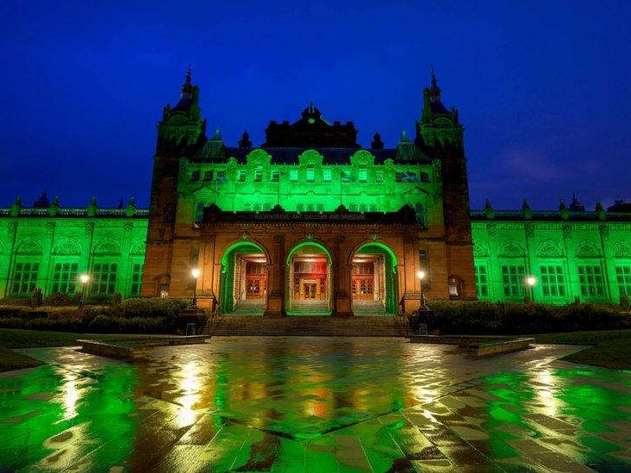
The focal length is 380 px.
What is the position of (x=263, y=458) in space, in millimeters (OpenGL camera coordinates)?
(-509, -2159, -3707)

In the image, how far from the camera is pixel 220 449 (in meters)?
3.95

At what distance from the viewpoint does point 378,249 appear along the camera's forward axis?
123ft

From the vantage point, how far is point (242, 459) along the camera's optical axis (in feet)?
12.0

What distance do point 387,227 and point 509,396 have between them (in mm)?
27475

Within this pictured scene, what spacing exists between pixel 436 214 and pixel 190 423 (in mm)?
38975

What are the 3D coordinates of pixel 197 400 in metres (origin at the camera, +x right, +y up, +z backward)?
(-1.92, -2.67, -6.22)

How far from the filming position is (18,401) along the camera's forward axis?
5.97 metres

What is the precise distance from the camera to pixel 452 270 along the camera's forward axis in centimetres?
3998

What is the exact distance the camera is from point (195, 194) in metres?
40.8

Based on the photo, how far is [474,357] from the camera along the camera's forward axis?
39.8 ft

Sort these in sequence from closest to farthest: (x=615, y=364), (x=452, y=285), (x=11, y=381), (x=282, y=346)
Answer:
(x=11, y=381) → (x=615, y=364) → (x=282, y=346) → (x=452, y=285)

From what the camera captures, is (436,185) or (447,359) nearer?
(447,359)

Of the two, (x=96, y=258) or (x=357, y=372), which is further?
(x=96, y=258)

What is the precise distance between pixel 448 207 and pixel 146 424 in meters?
40.7

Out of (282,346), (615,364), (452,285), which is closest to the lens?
(615,364)

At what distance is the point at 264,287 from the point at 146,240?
1417cm

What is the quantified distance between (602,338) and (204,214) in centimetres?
2872

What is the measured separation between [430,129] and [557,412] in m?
43.0

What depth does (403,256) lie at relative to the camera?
33.1 meters

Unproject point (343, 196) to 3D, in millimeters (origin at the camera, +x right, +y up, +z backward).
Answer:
(2966, 4335, -40842)

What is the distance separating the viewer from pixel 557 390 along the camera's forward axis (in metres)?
6.98

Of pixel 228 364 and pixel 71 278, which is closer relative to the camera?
pixel 228 364
